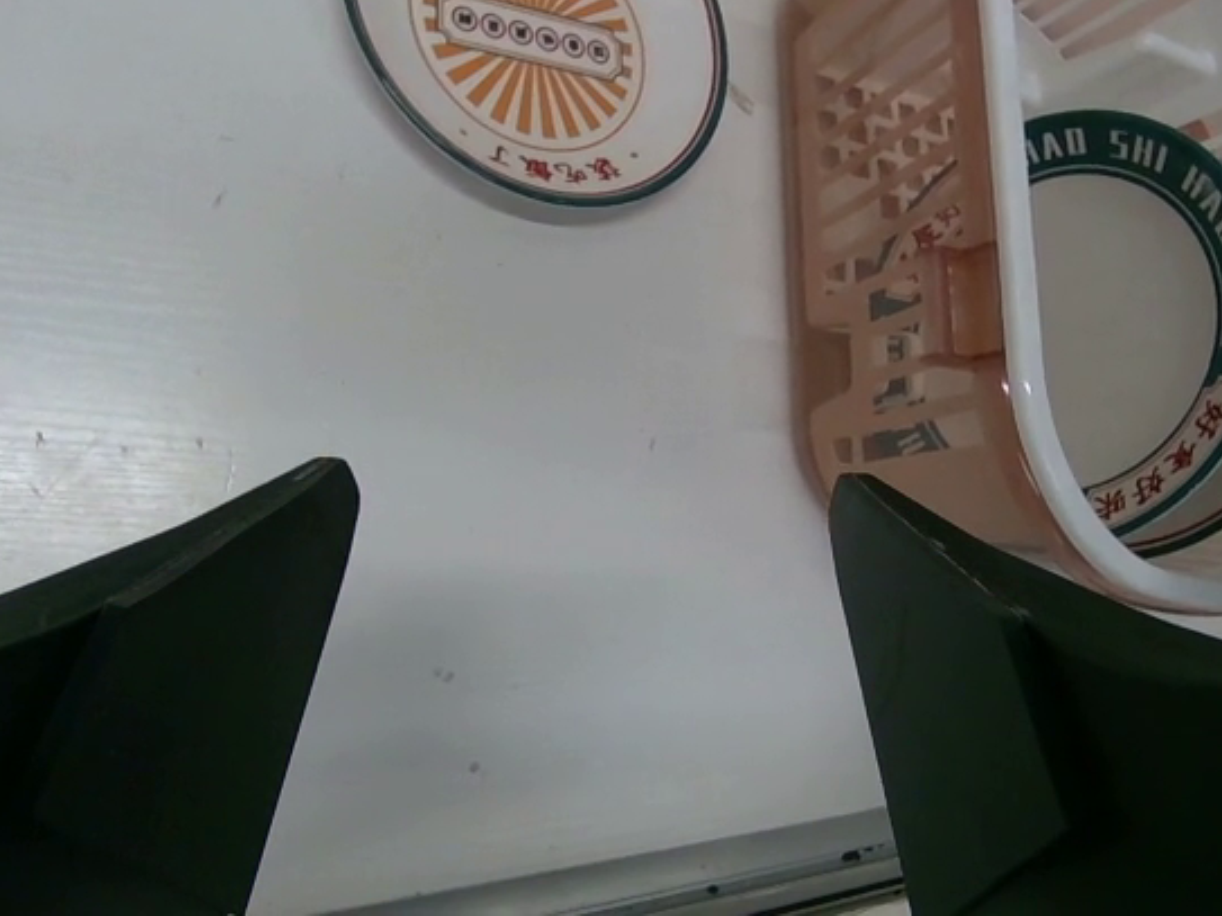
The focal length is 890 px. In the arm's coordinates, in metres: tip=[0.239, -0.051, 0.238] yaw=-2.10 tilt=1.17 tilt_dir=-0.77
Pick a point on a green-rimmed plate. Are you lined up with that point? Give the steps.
Green-rimmed plate: at (1164, 318)
Going straight down, the gripper lands at: (321, 537)
Error right in the picture ≈ 0.294 m
Error up in the picture ≈ 0.091 m
Picture right, in the arm's axes = (cos(yaw), sin(yaw)) = (cos(-2.10), sin(-2.10)) = (-0.505, -0.863)
Picture up, in the arm's axes = (-sin(yaw), cos(yaw)) = (0.863, -0.505)
Move = error right × picture right + error up × picture up = 0.294 × (-0.505, -0.863) + 0.091 × (0.863, -0.505) = (-0.070, -0.300) m
New position = tip + move = (0.239, -0.051) + (-0.070, -0.300) = (0.169, -0.351) m
Length of the move = √((-0.070)² + (-0.300)²) = 0.308 m
Lined up (within 0.02 m)? 0.308 ≥ 0.02, so no
